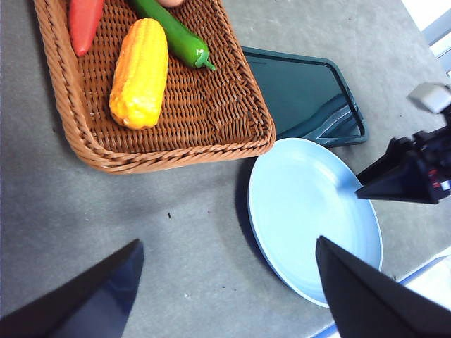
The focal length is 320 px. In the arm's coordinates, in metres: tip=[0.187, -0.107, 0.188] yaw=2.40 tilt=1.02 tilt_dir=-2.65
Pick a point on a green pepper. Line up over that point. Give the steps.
Green pepper: pixel (173, 32)
Going straight down, the gripper lands at: (128, 314)
Gap right in the image ≈ -0.012 m (measured in the arm's xy plane; from this camera angle, the point appears right of the landing spot)
Gap up in the image ≈ 0.277 m
Image right, in the arm's axes = (cos(yaw), sin(yaw)) = (cos(2.40), sin(2.40)) = (-0.737, 0.675)
Image up, in the arm's axes = (-sin(yaw), cos(yaw)) = (-0.675, -0.737)
Move = gap right × image right + gap up × image up = -0.012 × (-0.737, 0.675) + 0.277 × (-0.675, -0.737) = (-0.178, -0.212) m
Goal = tip + move = (0.187, -0.107) + (-0.178, -0.212) = (0.009, -0.319) m
Length of the move = √((-0.178)² + (-0.212)²) = 0.277 m
Already lined up (within 0.02 m)? 0.277 ≥ 0.02, so no
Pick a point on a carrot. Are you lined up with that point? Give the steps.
Carrot: pixel (83, 24)
Going straight down, the gripper lands at: (128, 314)
Gap right in the image ≈ -0.095 m
Gap up in the image ≈ 0.233 m
Image right, in the arm's axes = (cos(yaw), sin(yaw)) = (cos(2.40), sin(2.40)) = (-0.737, 0.675)
Image up, in the arm's axes = (-sin(yaw), cos(yaw)) = (-0.675, -0.737)
Move = gap right × image right + gap up × image up = -0.095 × (-0.737, 0.675) + 0.233 × (-0.675, -0.737) = (-0.087, -0.236) m
Goal = tip + move = (0.187, -0.107) + (-0.087, -0.236) = (0.100, -0.343) m
Length of the move = √((-0.087)² + (-0.236)²) = 0.252 m
Lined up (within 0.02 m)? 0.252 ≥ 0.02, so no
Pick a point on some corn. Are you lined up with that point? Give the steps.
Corn: pixel (140, 74)
Going straight down, the gripper lands at: (128, 314)
Gap right in the image ≈ -0.038 m (measured in the arm's xy plane; from this camera angle, the point appears right of the landing spot)
Gap up in the image ≈ 0.177 m
Image right, in the arm's axes = (cos(yaw), sin(yaw)) = (cos(2.40), sin(2.40)) = (-0.737, 0.675)
Image up, in the arm's axes = (-sin(yaw), cos(yaw)) = (-0.675, -0.737)
Move = gap right × image right + gap up × image up = -0.038 × (-0.737, 0.675) + 0.177 × (-0.675, -0.737) = (-0.091, -0.156) m
Goal = tip + move = (0.187, -0.107) + (-0.091, -0.156) = (0.096, -0.263) m
Length of the move = √((-0.091)² + (-0.156)²) = 0.181 m
Lined up (within 0.02 m)? 0.181 ≥ 0.02, so no
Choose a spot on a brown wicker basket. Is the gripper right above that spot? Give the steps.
Brown wicker basket: pixel (176, 151)
Going straight down, the gripper lands at: (128, 314)
Gap right in the image ≈ 0.002 m
Gap up in the image ≈ 0.110 m
Image right, in the arm's axes = (cos(yaw), sin(yaw)) = (cos(2.40), sin(2.40)) = (-0.737, 0.675)
Image up, in the arm's axes = (-sin(yaw), cos(yaw)) = (-0.675, -0.737)
Move = gap right × image right + gap up × image up = 0.002 × (-0.737, 0.675) + 0.110 × (-0.675, -0.737) = (-0.076, -0.080) m
Goal = tip + move = (0.187, -0.107) + (-0.076, -0.080) = (0.111, -0.187) m
Length of the move = √((-0.076)² + (-0.080)²) = 0.110 m
Lined up (within 0.02 m)? 0.110 ≥ 0.02, so no
